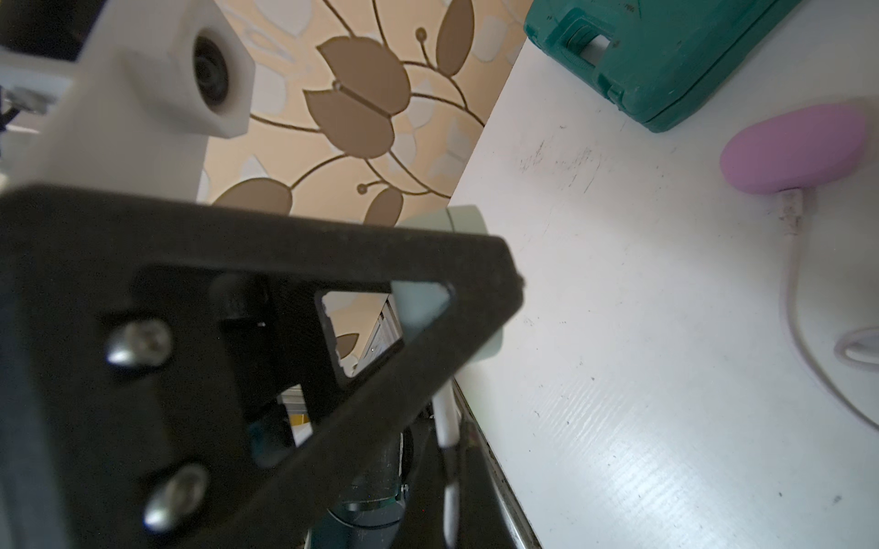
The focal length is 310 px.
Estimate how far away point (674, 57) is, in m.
0.216
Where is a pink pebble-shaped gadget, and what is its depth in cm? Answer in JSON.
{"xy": [801, 149], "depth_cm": 17.7}
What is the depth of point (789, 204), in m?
0.187
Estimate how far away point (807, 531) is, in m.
0.156
